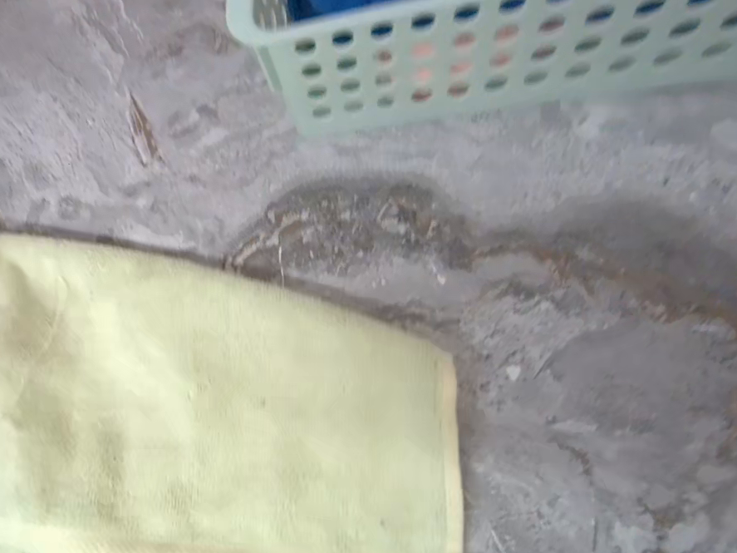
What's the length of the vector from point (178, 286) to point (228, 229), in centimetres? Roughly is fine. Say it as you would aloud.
Four centimetres.

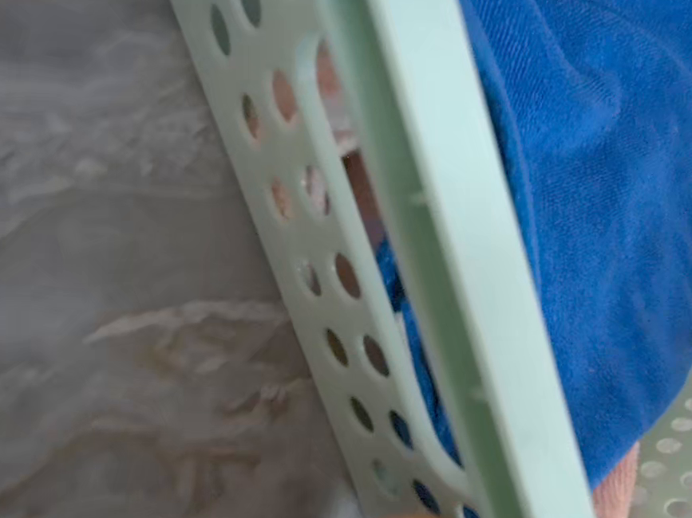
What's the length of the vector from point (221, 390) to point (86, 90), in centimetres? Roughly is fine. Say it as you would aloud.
Six centimetres.

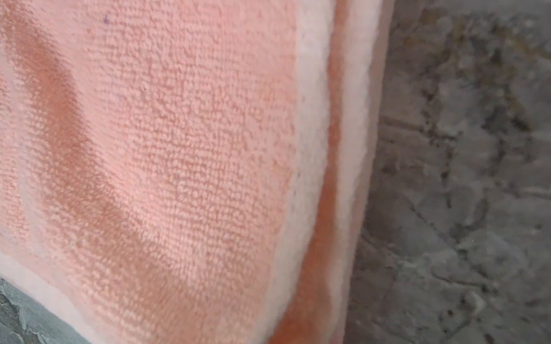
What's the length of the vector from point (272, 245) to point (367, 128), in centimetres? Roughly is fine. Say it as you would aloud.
Four centimetres.

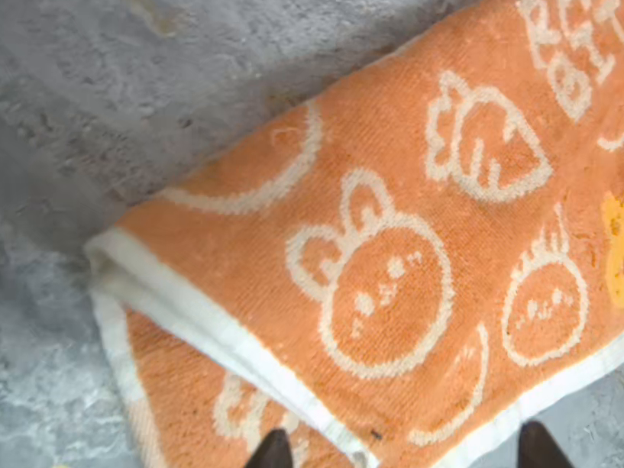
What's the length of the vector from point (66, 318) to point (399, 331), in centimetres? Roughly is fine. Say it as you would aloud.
Ten centimetres.

